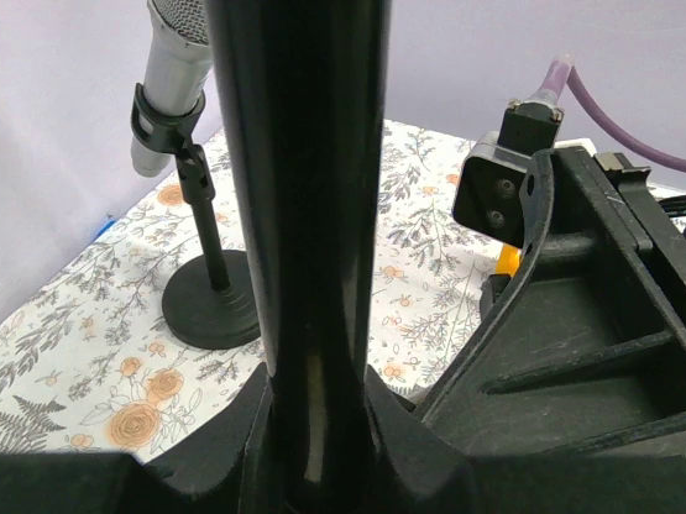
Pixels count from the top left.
(1) Which half of the picture would contain the part of the mic holder at <209, 293>, right or left, after a flip that keeps the top and bottom edges where they are?
A) left B) right
Solution: B
(2) Is a right pan the correct fix for the mic holder at <209, 293> being off-centre?
A) no B) yes
Solution: A
(3) Seen through the front of a slide of this image, which side holds the silver mic at <179, 52>, left or right?
A) right B) left
Solution: B
